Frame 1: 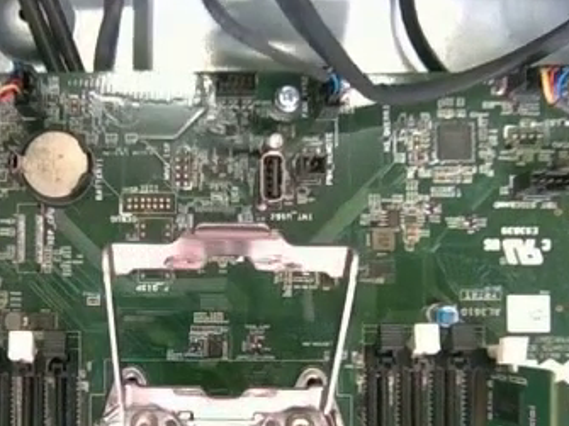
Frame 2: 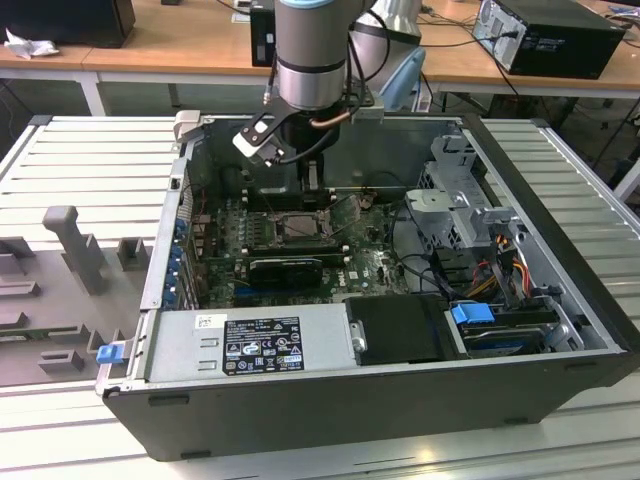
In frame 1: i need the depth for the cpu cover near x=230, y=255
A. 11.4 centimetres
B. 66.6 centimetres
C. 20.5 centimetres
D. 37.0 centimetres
C
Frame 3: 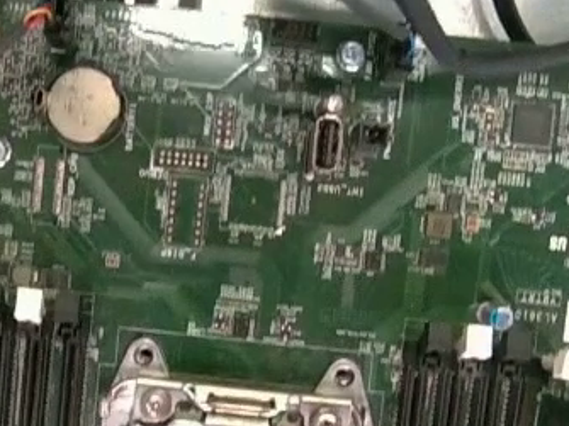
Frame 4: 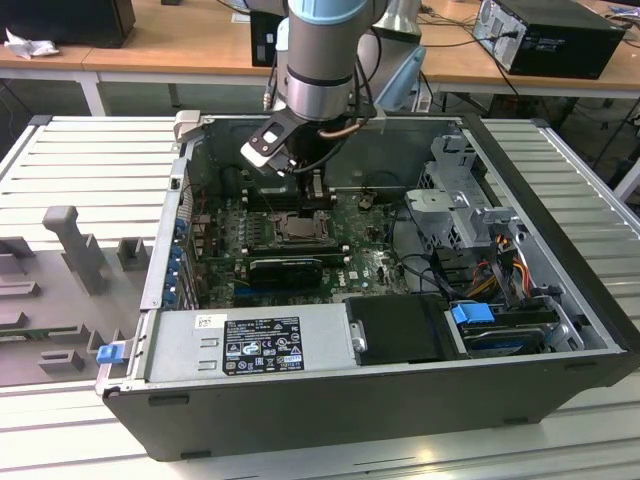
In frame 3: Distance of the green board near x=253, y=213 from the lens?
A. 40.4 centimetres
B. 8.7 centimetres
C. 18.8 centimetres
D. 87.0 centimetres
C
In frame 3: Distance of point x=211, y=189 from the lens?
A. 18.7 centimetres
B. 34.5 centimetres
A
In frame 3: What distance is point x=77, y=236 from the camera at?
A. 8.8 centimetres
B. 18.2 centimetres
B
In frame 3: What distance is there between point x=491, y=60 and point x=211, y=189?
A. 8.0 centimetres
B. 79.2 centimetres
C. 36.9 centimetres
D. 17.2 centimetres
A
